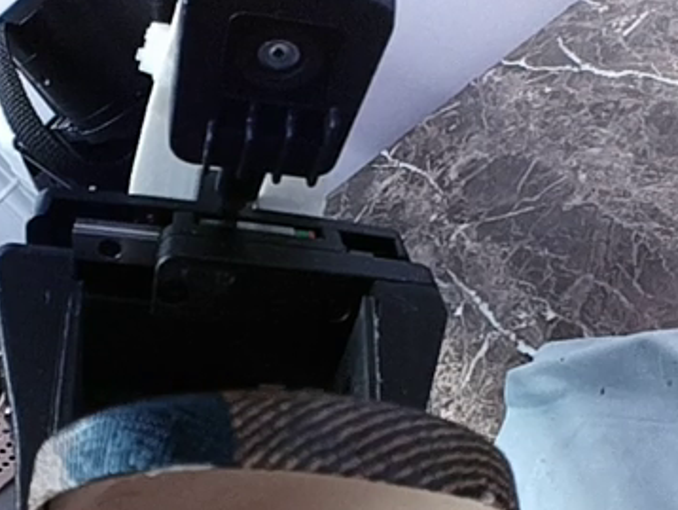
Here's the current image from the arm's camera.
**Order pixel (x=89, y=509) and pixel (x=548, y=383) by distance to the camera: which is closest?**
pixel (x=89, y=509)

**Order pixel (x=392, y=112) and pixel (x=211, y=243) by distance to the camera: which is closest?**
pixel (x=211, y=243)

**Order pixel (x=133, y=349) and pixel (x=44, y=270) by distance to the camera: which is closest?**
pixel (x=44, y=270)

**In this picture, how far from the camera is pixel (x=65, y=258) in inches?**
5.3

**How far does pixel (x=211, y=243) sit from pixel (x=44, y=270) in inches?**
1.6

